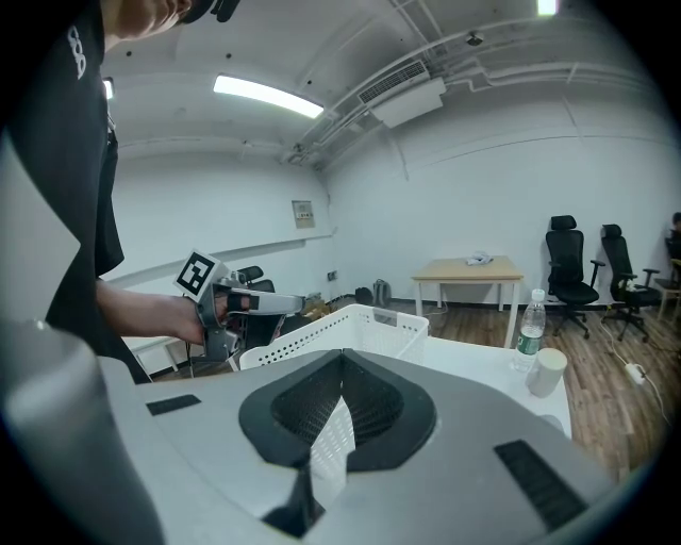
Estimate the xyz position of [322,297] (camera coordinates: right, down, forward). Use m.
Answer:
(-0.402, 0.540, 3.276)

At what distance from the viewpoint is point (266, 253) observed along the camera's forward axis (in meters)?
2.55

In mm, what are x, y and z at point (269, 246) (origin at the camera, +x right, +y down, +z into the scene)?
(-1234, -422, 2588)

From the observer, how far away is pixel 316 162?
3045 millimetres

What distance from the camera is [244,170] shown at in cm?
219.3

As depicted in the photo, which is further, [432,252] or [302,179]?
[302,179]

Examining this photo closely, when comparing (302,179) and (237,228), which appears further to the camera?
(302,179)

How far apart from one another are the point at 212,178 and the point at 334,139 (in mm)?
2248

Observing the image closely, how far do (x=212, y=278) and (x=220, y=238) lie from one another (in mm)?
2498

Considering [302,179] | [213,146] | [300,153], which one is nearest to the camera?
[213,146]

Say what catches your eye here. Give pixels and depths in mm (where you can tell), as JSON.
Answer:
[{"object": "bottle", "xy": [529, 319]}, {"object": "basket", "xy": [352, 325], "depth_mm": 499}]

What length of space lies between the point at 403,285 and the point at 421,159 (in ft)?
6.59

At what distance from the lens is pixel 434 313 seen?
6.873 ft

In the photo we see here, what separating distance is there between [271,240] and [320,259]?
1.06 m

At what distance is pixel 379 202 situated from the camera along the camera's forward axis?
2587mm

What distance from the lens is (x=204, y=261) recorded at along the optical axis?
0.18m

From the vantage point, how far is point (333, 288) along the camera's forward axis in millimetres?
3451

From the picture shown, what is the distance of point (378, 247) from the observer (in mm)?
2796
